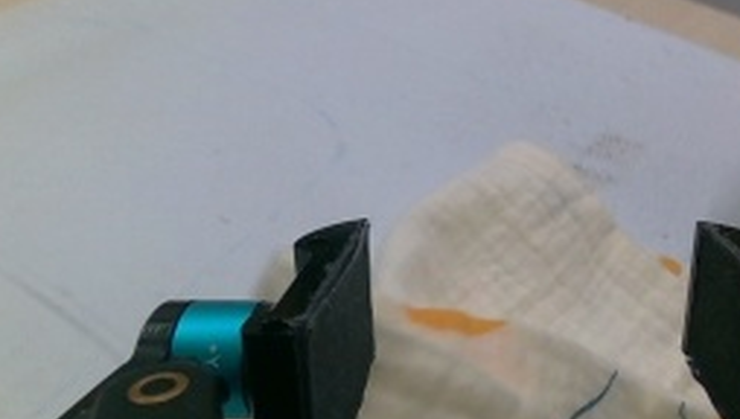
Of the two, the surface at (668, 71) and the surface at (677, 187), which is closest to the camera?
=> surface at (677, 187)
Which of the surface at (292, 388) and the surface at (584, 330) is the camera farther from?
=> surface at (584, 330)
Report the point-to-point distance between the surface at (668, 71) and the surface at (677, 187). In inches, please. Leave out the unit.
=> 3.9
